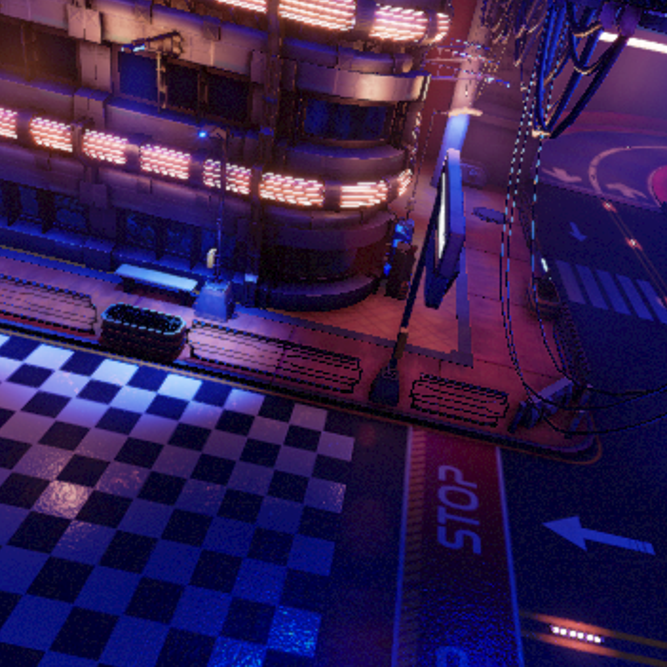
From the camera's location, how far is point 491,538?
14.2 meters

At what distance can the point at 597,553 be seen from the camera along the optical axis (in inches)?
563

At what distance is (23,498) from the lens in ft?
42.8

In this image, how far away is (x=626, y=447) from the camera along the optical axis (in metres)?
18.2

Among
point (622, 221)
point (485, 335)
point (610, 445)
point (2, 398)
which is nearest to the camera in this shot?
point (2, 398)

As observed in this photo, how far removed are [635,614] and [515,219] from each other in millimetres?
24865

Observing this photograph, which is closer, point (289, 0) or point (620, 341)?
point (289, 0)

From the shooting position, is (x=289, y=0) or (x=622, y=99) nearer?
(x=289, y=0)

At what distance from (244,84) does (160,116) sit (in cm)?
260

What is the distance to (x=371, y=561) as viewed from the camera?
13043 millimetres

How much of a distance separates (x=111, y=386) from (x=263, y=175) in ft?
24.0

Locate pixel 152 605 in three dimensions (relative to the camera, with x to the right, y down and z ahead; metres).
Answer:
(-3.41, 5.22, 11.40)

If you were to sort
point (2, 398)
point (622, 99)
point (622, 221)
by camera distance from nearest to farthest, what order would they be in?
1. point (2, 398)
2. point (622, 221)
3. point (622, 99)

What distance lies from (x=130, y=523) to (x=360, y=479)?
5484 millimetres

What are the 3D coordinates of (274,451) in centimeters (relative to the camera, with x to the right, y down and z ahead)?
(-147, 309, 1550)

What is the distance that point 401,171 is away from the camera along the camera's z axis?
68.8 ft

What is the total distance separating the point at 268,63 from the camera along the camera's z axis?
17.0 m

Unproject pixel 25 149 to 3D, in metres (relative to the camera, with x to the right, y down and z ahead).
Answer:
(-9.35, -5.52, 19.74)

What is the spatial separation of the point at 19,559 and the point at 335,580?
619cm

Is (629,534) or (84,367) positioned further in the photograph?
(84,367)

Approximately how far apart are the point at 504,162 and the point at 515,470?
87.1ft

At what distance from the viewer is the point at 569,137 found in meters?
57.8

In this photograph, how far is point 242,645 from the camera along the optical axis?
432 inches
